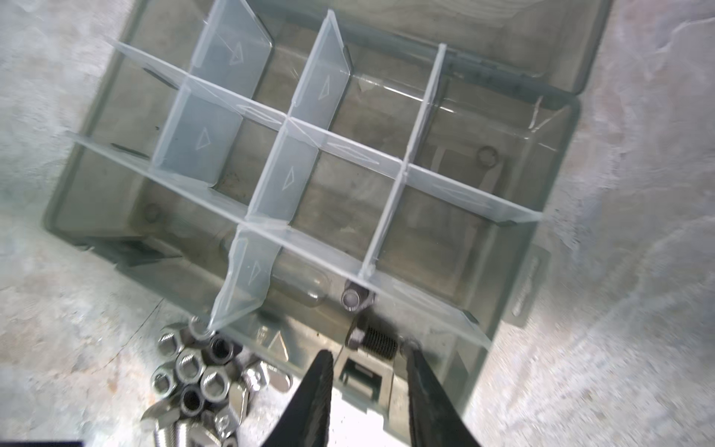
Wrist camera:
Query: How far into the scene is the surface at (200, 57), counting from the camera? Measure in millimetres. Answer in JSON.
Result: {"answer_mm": 157}
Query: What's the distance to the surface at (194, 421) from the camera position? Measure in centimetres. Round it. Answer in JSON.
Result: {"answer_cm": 19}
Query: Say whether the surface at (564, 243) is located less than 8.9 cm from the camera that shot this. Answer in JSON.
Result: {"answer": false}
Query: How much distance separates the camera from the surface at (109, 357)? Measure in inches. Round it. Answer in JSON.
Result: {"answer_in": 9}
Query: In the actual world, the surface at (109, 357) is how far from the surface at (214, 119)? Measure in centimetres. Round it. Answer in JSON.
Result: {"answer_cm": 21}
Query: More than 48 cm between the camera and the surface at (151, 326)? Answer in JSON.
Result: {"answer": false}
